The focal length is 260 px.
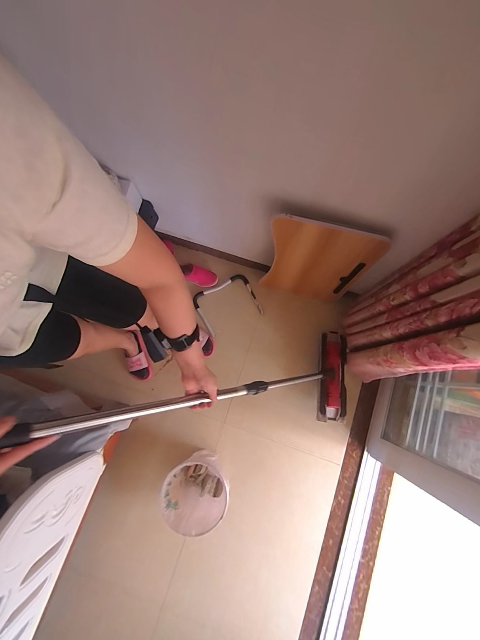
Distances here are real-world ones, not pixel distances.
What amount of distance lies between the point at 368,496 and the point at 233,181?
148.3 centimetres

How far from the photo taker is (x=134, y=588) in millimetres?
1240

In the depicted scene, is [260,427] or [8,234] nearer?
[8,234]

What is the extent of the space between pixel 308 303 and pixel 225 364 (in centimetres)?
53.3

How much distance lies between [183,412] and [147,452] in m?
0.25

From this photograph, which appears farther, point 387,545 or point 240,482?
point 387,545

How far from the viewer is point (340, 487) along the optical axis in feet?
3.99

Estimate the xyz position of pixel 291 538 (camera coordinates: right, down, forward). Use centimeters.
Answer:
(23.8, 100.2, 121.1)

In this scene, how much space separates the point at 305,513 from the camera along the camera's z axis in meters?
1.19

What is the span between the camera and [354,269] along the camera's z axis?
103.5 centimetres

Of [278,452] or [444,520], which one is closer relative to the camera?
[278,452]

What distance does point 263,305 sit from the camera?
4.561 ft

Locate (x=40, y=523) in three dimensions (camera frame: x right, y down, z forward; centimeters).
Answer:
(-49.0, 50.1, 64.8)

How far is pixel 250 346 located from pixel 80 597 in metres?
1.36

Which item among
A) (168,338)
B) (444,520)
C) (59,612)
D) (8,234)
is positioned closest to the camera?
(8,234)

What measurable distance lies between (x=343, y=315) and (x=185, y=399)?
0.97m

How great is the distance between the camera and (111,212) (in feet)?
0.88

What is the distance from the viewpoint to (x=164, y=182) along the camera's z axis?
41.42 inches

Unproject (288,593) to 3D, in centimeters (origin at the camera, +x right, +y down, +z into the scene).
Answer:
(21.7, 121.7, 117.0)

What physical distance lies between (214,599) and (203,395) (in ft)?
4.08

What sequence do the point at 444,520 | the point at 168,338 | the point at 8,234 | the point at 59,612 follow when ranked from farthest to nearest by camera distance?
the point at 444,520 > the point at 59,612 > the point at 168,338 > the point at 8,234

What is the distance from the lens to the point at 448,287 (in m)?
0.66

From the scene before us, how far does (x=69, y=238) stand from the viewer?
0.817 feet
